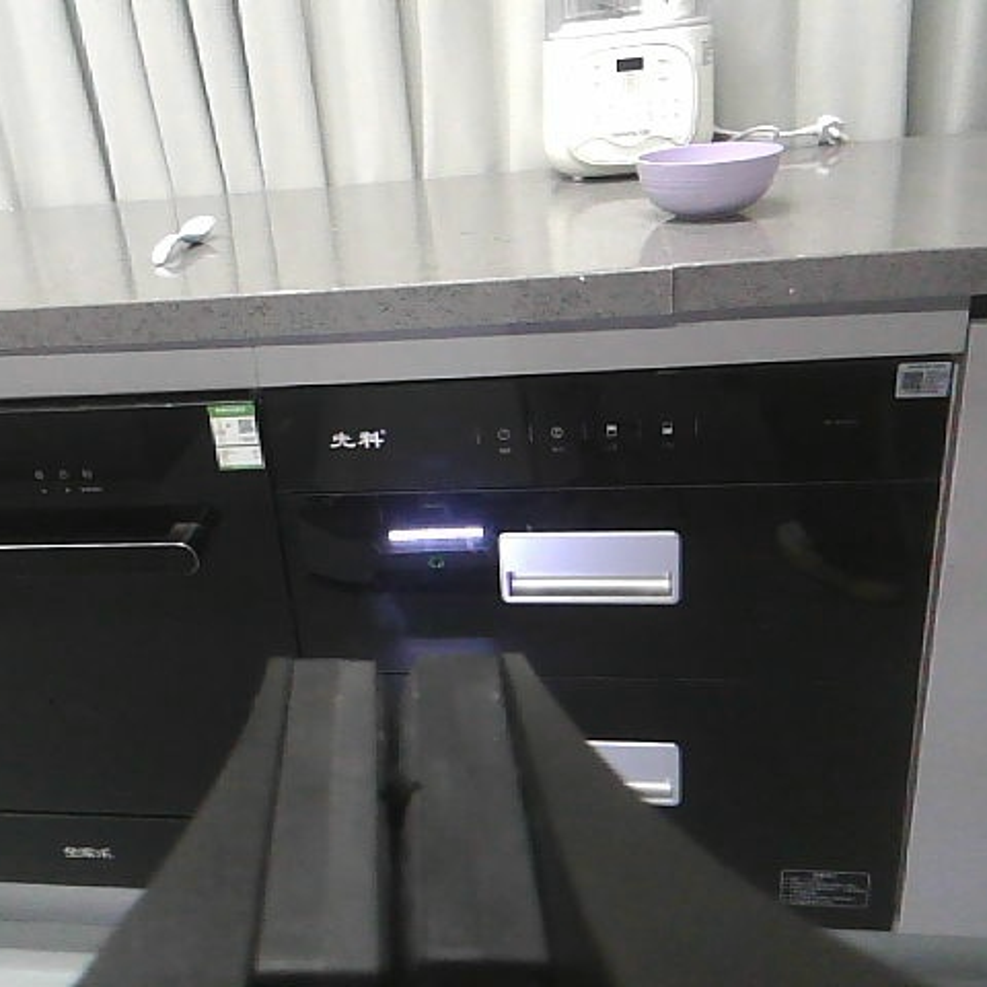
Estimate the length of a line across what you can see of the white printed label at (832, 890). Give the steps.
Real size ≈ 9.0 cm
Edges: (778, 890), (870, 890)
Size in pixels = 870 - 778 = 92 px
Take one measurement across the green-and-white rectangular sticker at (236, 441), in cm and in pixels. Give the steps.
Real size ≈ 6.6 cm
Edges: (230, 403), (241, 470)
Size in pixels = √((241 - 230)² + (470 - 403)²) = 68 px
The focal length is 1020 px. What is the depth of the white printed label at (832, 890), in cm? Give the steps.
Depth = focal length × real size / size in pixels = 1020 × 9.0 / 92 = 99.8 cm
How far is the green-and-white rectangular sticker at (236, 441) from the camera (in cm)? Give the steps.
Depth = focal length × real size / size in pixels = 1020 × 6.6 / 68 = 99.0 cm
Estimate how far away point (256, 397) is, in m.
0.93
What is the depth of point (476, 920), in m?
0.07
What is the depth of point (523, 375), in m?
0.89
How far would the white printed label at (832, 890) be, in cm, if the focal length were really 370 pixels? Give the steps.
Depth = focal length × real size / size in pixels = 370 × 9.0 / 92 = 36.2 cm
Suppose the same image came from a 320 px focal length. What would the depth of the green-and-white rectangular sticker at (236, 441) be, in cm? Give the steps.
Depth = focal length × real size / size in pixels = 320 × 6.6 / 68 = 31.1 cm
